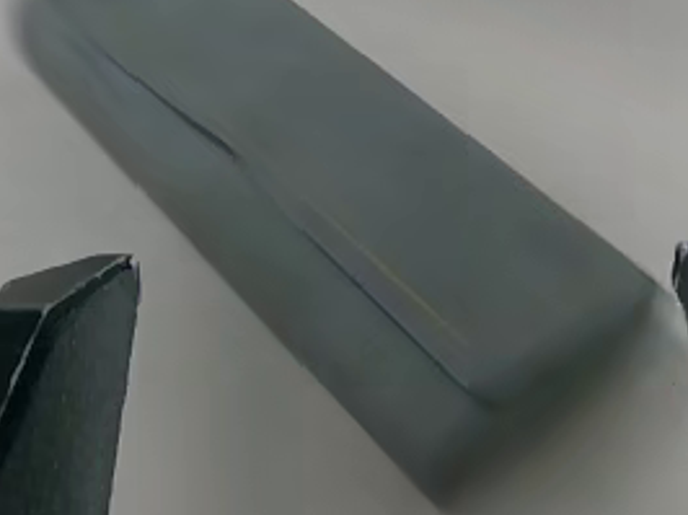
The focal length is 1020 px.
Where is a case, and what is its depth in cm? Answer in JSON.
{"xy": [329, 192], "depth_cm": 18.0}
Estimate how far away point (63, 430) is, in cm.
7.8
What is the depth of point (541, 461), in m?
0.174
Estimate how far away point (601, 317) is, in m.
0.161
